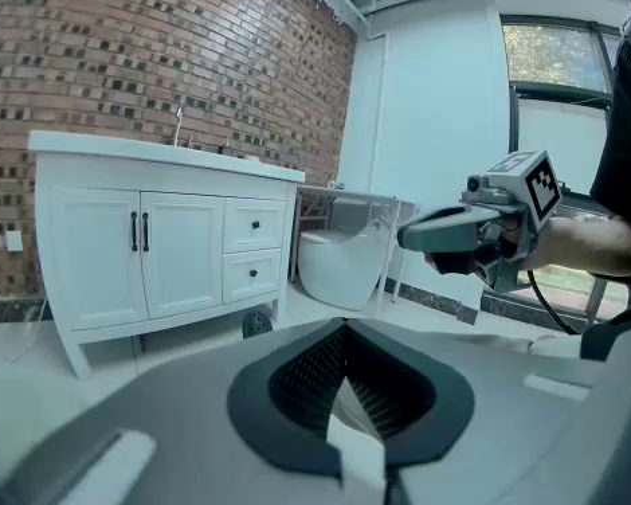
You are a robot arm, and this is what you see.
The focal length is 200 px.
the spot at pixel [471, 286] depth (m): 1.113
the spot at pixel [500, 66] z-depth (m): 0.676
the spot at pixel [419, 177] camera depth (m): 1.281
